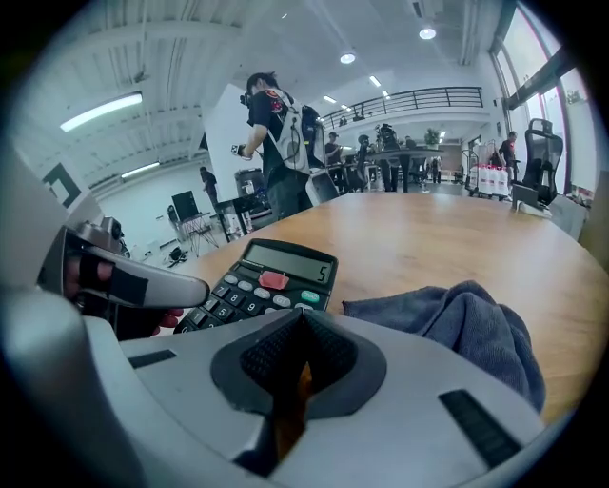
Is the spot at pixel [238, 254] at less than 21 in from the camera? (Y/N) Y
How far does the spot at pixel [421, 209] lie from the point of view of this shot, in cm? Roughly 37.1 cm.
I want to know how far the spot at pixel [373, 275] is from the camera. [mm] 174 mm or so.
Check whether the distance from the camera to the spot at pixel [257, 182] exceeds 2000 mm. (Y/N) Y
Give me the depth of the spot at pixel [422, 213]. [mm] About 340 mm.
